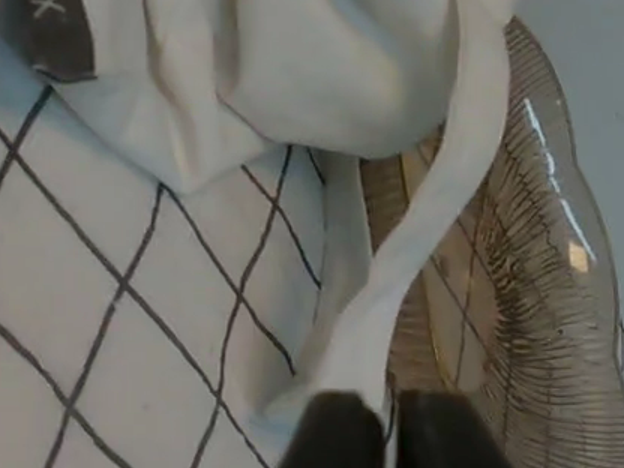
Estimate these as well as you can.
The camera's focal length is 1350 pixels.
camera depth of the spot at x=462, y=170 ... 373 millimeters
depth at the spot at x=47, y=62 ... 305 millimeters
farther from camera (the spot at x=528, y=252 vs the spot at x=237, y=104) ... the spot at x=528, y=252
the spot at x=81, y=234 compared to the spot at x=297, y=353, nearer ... the spot at x=81, y=234
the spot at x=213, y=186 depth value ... 405 millimeters
